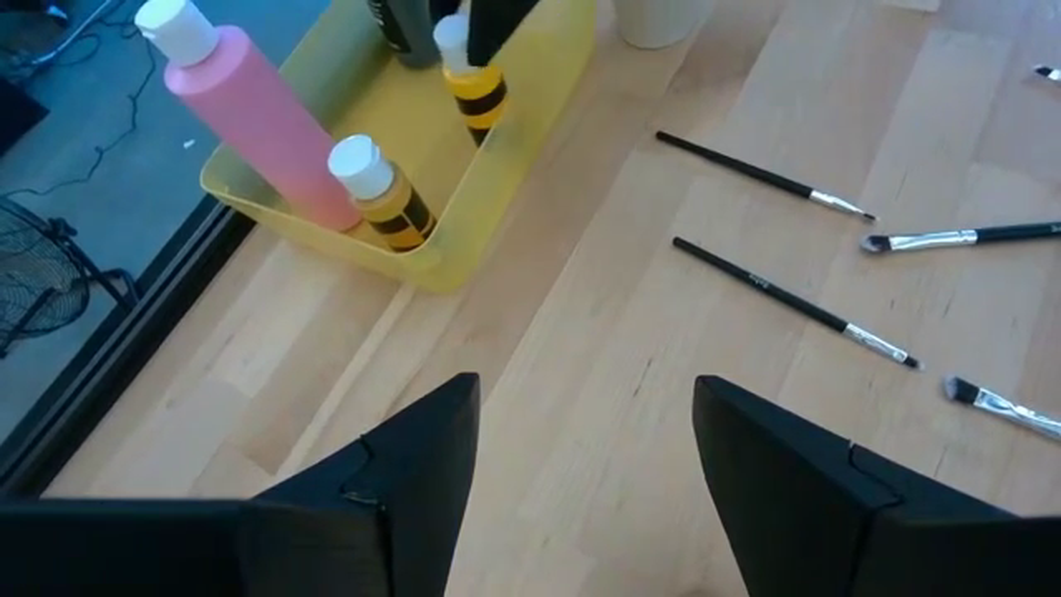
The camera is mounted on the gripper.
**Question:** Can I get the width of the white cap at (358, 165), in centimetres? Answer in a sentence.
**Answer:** The width across the white cap at (358, 165) works out to 3.3 centimetres.

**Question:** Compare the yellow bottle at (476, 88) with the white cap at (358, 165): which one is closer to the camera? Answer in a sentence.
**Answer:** Of the white cap at (358, 165) and the yellow bottle at (476, 88), the one nearer the lens is the white cap.

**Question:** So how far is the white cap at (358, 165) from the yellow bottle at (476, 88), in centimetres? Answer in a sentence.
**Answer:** As the crow flies, the white cap at (358, 165) to the yellow bottle at (476, 88) is 9.4 centimetres.

